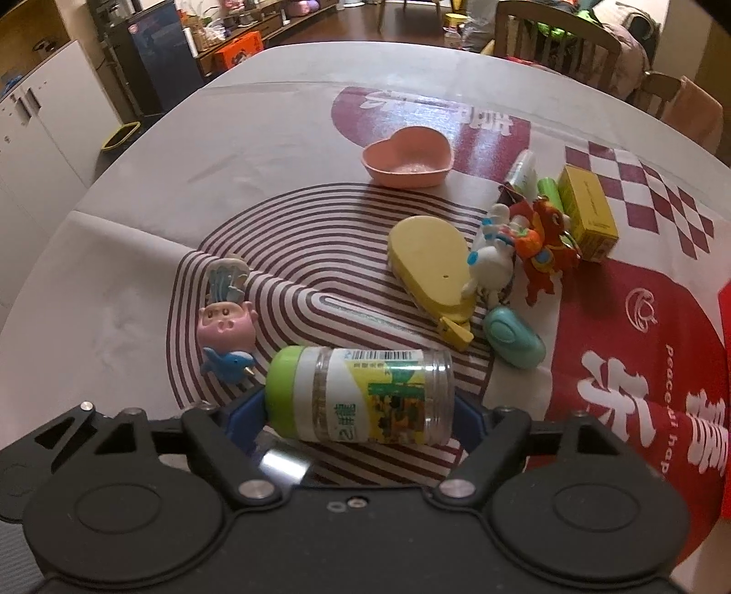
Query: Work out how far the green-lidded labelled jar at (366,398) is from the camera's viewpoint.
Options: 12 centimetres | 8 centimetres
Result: 12 centimetres
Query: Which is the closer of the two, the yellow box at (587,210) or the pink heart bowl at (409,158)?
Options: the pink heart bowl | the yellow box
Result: the yellow box
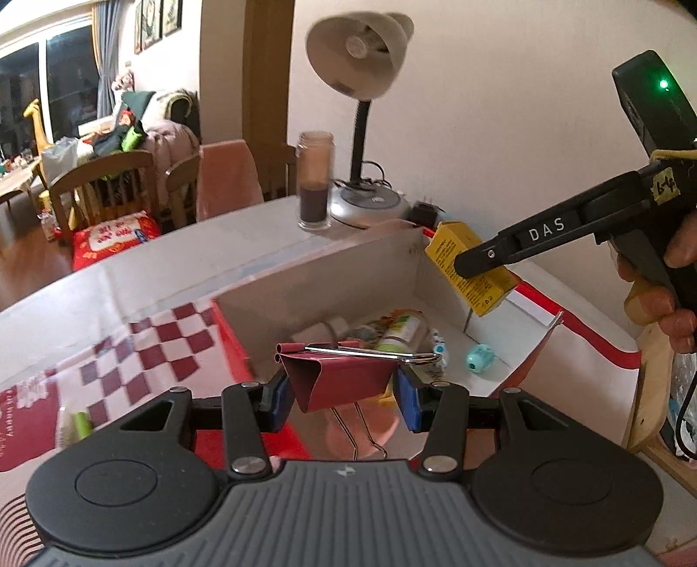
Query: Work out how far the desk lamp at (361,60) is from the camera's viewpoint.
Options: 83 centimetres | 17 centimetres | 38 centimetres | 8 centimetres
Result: 38 centimetres
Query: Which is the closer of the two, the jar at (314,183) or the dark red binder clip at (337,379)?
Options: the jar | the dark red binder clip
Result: the dark red binder clip
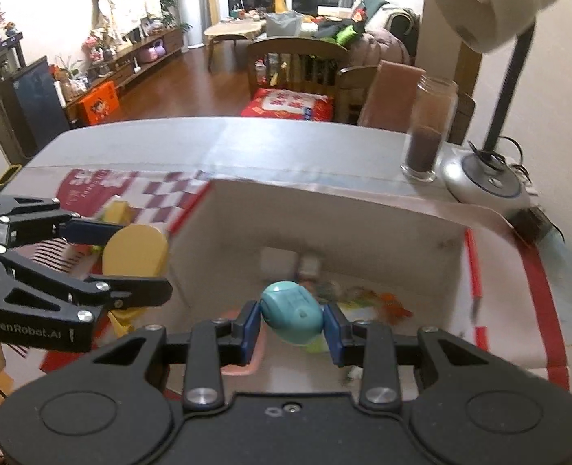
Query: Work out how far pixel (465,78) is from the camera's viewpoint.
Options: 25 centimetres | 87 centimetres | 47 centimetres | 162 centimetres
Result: 162 centimetres
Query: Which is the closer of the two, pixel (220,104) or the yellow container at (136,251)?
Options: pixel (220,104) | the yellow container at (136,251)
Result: the yellow container at (136,251)
